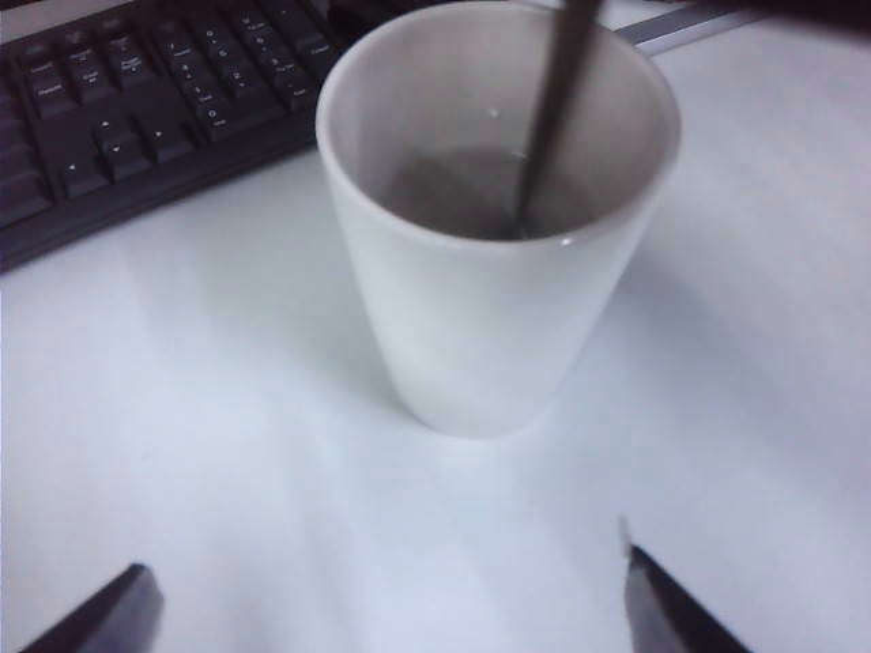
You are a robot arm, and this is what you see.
Q1. How far left or right should I steer the arm to line up with the spoon at 553,117, in inches? Count left as positive.
A1. -1.4

Q2. Must the jaws be moved left so they line up with the keyboard at 149,102?
A2. Yep

Q3. Tell me how much farther the gripper must advance to line up with the keyboard at 149,102. [inches]
A3. 9.0

Q4. Approach-axis distance from fingertips to the spoon at 553,117, please. [inches]
A4. 4.2

Q5. Lateral offset direction of the cup at 497,219 relative to the TCP: left or right?
A5. right

Q6. If we only count the gripper's forward direction, how far is the cup at 497,219 from the fingertips, in inches?
A6. 5.0

